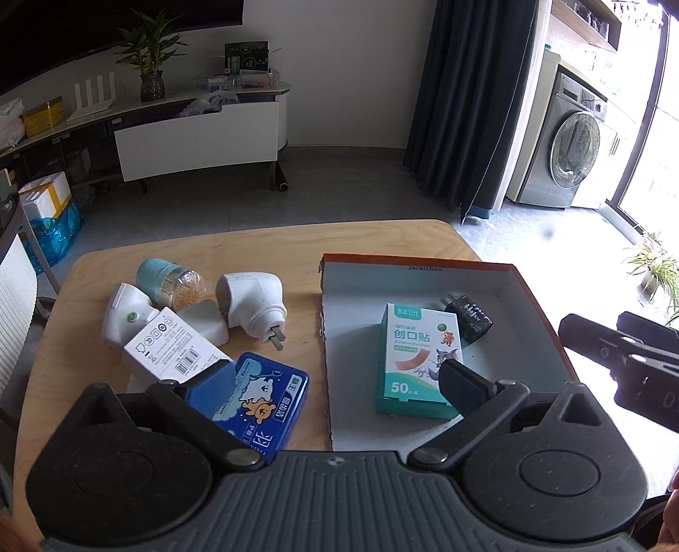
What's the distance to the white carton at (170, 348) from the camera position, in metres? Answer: From the viewpoint of this photo, the white carton at (170, 348) is 0.207 m away.
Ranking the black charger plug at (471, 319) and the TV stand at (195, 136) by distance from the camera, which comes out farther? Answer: Between the TV stand at (195, 136) and the black charger plug at (471, 319), the one that lies farther from the camera is the TV stand.
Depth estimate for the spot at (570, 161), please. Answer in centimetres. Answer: The spot at (570, 161) appears at a camera distance of 128.3 cm.
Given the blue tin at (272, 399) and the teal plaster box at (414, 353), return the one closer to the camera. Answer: Of the teal plaster box at (414, 353) and the blue tin at (272, 399), the one nearer the lens is the blue tin.
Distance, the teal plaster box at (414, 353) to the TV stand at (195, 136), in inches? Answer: The TV stand at (195, 136) lies at a distance from the teal plaster box at (414, 353) of about 39.7 in.
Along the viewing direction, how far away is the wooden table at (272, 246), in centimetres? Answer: The wooden table at (272, 246) is at a depth of 38.0 cm.
